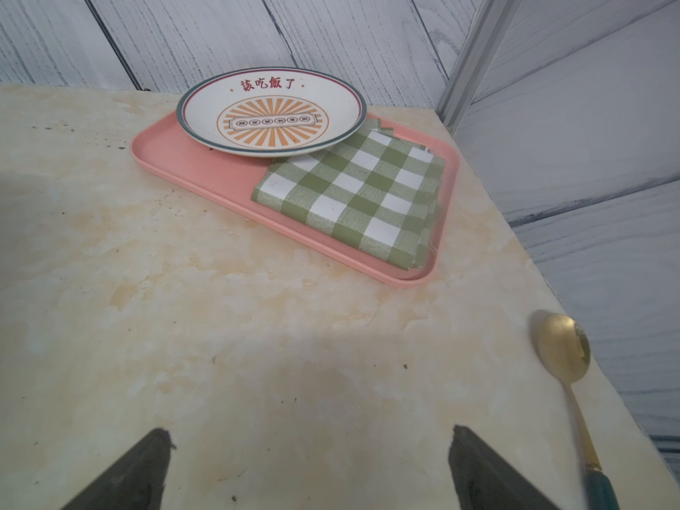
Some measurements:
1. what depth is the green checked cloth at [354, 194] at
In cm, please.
26.7 centimetres
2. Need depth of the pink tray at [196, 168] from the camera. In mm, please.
267 millimetres
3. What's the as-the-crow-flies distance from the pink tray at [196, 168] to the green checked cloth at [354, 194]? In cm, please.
15.3 centimetres
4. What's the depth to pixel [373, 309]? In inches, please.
8.7 inches
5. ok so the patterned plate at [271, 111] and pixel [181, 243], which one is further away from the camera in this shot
The patterned plate at [271, 111]
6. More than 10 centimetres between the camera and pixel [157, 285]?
Yep
